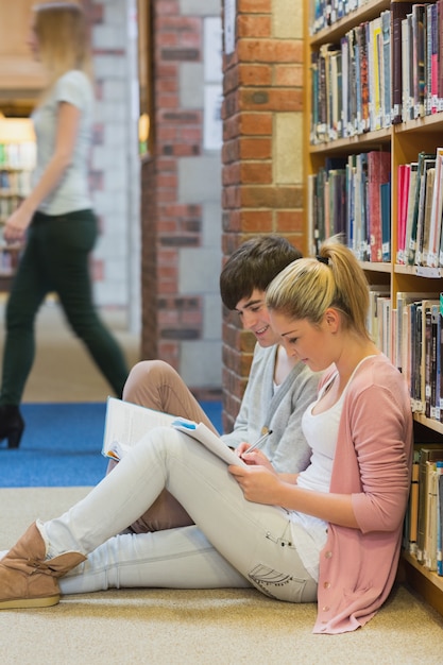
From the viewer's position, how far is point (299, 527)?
244 centimetres

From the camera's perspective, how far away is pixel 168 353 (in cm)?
569

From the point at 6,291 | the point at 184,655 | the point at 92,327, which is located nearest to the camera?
the point at 184,655

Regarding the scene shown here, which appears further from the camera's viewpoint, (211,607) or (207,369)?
(207,369)

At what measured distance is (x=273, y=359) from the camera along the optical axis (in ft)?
9.26

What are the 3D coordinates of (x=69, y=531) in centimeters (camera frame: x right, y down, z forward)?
(-32, 42, 244)

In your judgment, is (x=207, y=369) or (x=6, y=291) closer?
(x=207, y=369)

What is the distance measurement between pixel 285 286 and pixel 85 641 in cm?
83

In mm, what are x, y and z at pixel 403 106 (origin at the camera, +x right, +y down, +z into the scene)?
(412, -512, 2600)

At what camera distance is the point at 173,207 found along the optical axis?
557 centimetres

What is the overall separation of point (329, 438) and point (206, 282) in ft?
10.7

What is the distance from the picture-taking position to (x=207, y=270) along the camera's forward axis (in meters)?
5.62

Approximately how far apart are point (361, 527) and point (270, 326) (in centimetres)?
54

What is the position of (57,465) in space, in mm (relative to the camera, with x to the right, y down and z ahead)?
(-592, 483, 4148)

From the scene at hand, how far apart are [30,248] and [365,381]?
2.33 meters

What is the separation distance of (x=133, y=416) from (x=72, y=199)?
1.79 metres

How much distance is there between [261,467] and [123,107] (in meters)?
9.39

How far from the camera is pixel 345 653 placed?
2.26 metres

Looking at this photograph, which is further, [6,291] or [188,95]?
[6,291]

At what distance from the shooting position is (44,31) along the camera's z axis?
4.35 meters

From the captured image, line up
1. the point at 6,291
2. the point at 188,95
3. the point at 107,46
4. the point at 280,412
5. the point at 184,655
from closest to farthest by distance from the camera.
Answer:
the point at 184,655
the point at 280,412
the point at 188,95
the point at 107,46
the point at 6,291

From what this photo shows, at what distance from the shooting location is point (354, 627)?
7.80 feet

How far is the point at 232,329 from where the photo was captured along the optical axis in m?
3.95
